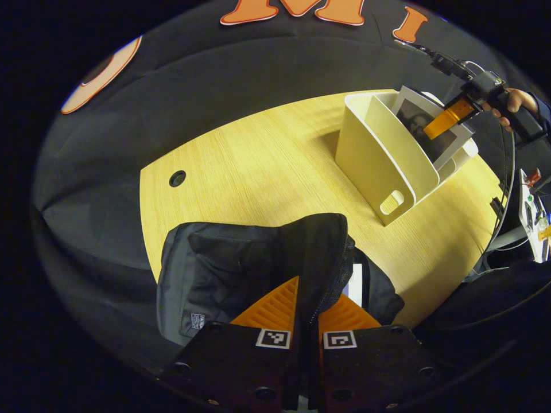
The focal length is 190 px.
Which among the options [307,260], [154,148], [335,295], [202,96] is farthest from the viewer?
[154,148]

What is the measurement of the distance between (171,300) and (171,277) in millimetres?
51

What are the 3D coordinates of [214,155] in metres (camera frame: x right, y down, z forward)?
(-0.175, -0.162, 0.479)

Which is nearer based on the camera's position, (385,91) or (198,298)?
(198,298)

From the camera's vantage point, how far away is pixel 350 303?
0.093 meters

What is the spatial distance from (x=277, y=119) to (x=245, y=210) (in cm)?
34.3

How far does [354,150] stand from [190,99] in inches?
16.98

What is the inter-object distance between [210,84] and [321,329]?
1.763 feet

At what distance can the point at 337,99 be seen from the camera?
0.541 metres

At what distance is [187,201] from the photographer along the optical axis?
1.397 feet

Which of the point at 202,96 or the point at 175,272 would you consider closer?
the point at 175,272

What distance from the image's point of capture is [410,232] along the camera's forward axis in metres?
0.325

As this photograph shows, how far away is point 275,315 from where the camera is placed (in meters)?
0.086

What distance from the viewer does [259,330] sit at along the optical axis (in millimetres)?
67

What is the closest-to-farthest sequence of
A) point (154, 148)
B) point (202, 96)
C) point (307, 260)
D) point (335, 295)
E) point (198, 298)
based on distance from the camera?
point (335, 295)
point (307, 260)
point (198, 298)
point (202, 96)
point (154, 148)

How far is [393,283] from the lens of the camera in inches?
11.24

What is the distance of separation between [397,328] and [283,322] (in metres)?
0.059

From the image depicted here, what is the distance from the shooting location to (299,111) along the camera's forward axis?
1.711ft

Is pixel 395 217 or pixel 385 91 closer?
pixel 395 217

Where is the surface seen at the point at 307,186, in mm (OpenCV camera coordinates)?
(72, -51, 403)

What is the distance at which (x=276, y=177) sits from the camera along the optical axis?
42.3 cm

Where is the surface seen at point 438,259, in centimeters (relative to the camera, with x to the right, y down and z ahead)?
(37.1, 14.2, 28.3)

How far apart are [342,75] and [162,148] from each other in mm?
647
